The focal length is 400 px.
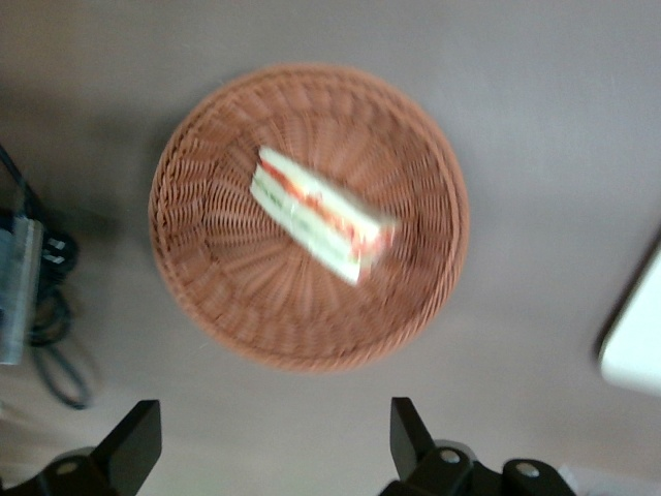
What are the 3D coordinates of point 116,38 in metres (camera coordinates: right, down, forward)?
(-0.199, -0.196, 0.365)

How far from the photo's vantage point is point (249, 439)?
0.523 meters

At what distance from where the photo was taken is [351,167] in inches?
15.49

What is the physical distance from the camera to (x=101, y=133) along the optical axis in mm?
393

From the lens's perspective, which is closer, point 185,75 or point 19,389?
point 185,75

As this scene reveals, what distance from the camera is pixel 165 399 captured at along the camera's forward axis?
50.1cm

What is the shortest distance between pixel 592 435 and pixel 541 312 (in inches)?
8.17

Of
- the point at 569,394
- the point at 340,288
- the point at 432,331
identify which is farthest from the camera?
the point at 569,394

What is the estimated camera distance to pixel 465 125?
391 mm

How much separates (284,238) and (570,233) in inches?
12.10

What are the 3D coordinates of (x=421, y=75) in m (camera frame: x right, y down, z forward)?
(0.083, -0.167, 0.376)

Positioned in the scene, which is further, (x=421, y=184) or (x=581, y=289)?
(x=581, y=289)

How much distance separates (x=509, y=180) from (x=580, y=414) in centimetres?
33.2

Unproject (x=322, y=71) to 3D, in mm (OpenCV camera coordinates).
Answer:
(-9, -147, 324)

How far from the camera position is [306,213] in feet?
1.063

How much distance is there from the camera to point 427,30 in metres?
0.363

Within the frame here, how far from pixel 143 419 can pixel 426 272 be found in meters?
0.320

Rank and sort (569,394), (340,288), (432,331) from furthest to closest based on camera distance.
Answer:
(569,394) > (432,331) > (340,288)

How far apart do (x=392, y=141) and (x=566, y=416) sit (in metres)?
0.423

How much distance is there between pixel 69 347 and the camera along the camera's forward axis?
1.558ft

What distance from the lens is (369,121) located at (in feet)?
1.214

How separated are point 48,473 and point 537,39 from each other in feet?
1.472

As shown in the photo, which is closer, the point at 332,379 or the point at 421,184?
the point at 421,184
